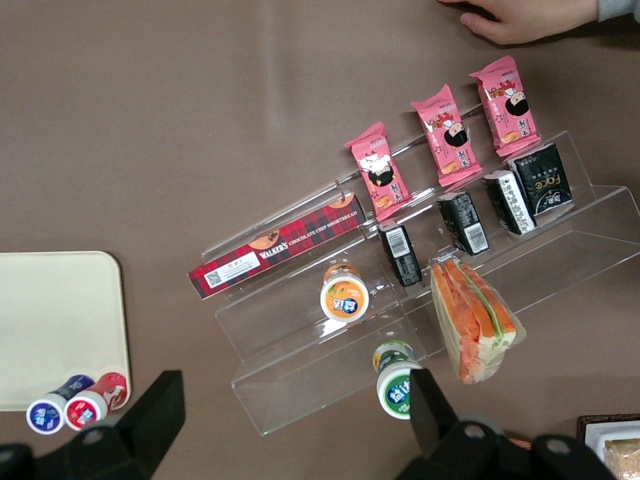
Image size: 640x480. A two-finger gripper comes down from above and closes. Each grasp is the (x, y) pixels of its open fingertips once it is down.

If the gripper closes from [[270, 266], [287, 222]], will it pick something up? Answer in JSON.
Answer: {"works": false, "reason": "too_narrow"}

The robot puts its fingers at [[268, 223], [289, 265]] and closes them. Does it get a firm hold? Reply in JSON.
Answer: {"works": true}

